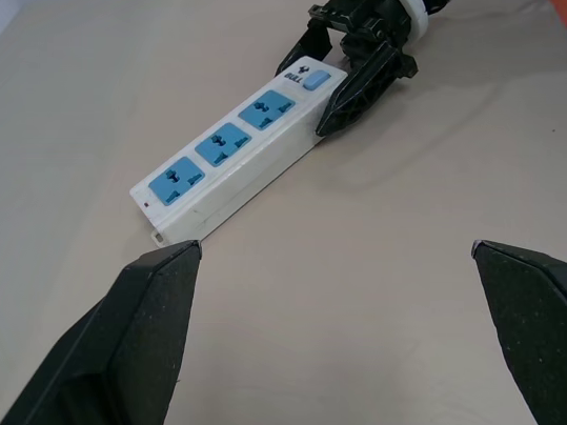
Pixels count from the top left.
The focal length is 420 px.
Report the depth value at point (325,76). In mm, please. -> about 315 millimetres
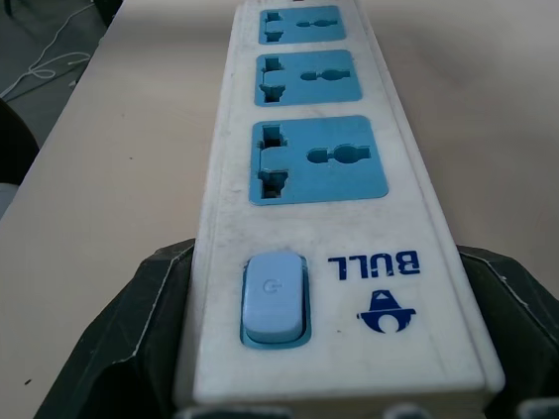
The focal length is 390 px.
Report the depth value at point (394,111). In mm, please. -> about 106 millimetres
